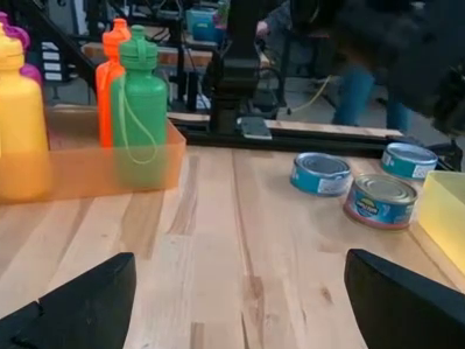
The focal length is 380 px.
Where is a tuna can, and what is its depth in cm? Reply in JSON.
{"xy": [408, 159], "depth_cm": 61.0}
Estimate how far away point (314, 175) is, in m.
0.535
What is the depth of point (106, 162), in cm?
46.6
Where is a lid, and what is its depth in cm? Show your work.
Pixel: (139, 51)
Opposite edges: (119, 47), (156, 47)
Apparent span = 156 - 119 = 37 px
Actual span ≈ 4.4 cm
Depth = focal length · actual span / apparent span = 380 · 4.4 / 37 = 45.2 cm
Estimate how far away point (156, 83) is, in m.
0.476
